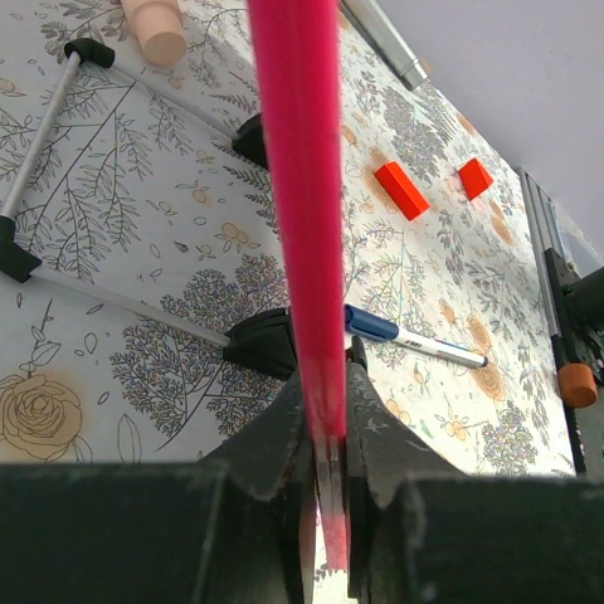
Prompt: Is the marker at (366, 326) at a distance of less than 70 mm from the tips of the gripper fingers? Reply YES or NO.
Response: NO

